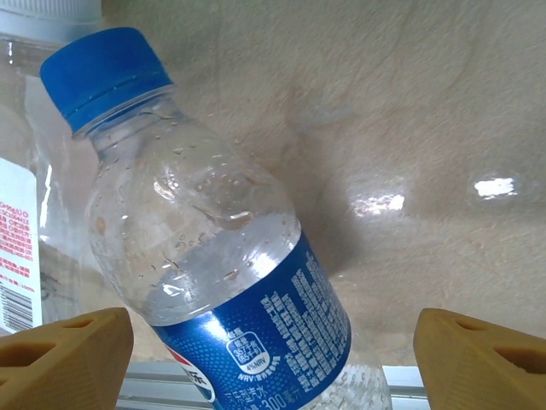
Input: If you covered the left half of this photo with your hand, would most of the blue cap at pixel (108, 67) still be visible?
Output: no
Input: If a line-scan sensor read this frame column by column starting from the left edge, which would it capture first, the blue cap at pixel (108, 67) or the blue-capped bottle at pixel (200, 243)?
Output: the blue cap
Input: A caption banner slides in from one edge of the photo. From which edge, top or bottom, must it come to cover the blue cap at pixel (108, 67) before the blue-capped bottle at pixel (200, 243)?
Output: top
